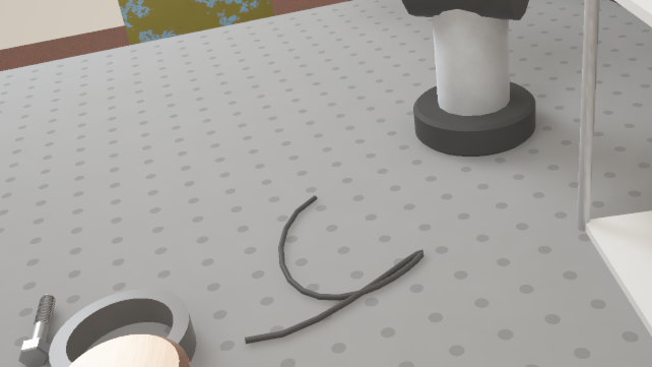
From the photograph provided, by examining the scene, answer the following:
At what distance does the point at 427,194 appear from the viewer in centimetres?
68.8

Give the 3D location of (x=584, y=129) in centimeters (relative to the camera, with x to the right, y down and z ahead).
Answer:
(20.1, -4.2, 55.8)

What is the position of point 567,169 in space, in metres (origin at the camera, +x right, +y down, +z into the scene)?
(0.232, -0.014, 0.692)

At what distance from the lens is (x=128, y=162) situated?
0.834 meters

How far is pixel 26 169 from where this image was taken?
853mm

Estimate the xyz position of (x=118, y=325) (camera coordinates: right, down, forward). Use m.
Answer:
(-0.161, 0.110, 0.581)

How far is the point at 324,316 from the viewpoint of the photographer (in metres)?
0.554

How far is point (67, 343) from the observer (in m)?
0.540

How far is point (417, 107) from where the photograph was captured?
2.544ft

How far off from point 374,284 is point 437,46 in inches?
10.89

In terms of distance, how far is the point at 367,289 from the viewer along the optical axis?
1.878 feet

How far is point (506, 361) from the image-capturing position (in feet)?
1.614

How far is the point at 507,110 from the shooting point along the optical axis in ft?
2.429

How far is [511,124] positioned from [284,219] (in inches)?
9.62
